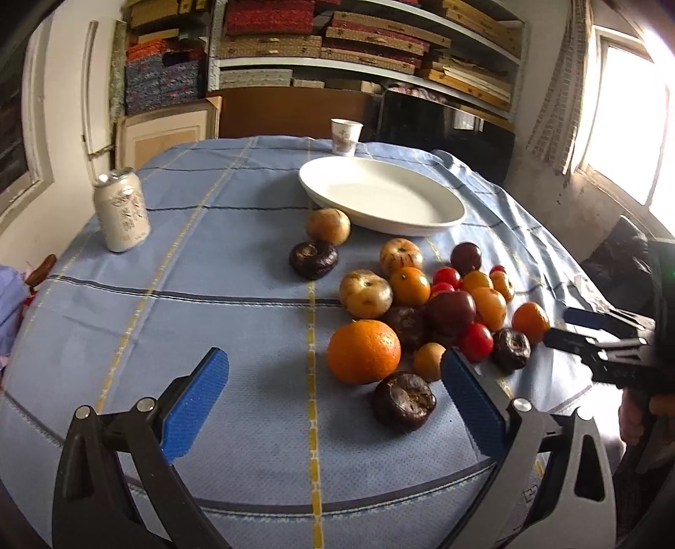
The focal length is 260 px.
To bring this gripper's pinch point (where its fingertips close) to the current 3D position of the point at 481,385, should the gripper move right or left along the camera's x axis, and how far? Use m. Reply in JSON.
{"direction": "right", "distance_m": 0.051}

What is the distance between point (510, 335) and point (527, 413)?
17.0 cm

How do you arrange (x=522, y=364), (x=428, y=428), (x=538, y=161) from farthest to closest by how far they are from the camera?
(x=538, y=161) → (x=522, y=364) → (x=428, y=428)

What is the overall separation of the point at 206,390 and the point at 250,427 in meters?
0.069

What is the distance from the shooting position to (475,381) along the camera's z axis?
0.077m

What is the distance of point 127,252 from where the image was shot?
0.237 meters

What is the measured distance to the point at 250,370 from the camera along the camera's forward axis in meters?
0.167

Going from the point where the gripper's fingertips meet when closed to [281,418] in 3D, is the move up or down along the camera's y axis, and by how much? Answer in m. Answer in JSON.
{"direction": "down", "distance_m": 0.052}

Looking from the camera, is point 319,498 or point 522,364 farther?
point 522,364

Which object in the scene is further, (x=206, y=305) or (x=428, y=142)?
(x=428, y=142)

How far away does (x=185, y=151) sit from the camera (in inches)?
20.46

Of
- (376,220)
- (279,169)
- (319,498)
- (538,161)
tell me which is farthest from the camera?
(538,161)

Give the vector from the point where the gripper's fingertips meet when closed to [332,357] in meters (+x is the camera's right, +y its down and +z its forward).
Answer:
(-0.001, 0.015, 0.027)

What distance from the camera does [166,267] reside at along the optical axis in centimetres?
23.1

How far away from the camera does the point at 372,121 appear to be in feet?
4.066

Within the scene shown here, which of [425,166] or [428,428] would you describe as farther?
[425,166]

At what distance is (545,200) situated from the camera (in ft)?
3.884

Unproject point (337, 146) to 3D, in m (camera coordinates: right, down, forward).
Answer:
(0.008, -0.315, 0.567)

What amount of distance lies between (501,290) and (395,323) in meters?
0.137

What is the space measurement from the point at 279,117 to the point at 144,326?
1.335 m

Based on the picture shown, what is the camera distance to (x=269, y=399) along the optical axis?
0.499 ft

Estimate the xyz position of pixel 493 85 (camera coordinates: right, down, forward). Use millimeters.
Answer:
(1032, -1243, 1086)

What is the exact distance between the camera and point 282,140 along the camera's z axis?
0.632m

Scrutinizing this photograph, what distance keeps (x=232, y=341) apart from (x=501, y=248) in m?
0.398

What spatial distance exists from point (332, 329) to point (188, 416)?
0.475 feet

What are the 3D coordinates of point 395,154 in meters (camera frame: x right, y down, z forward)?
(0.172, -0.347, 0.656)

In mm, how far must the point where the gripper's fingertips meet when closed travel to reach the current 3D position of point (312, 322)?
80
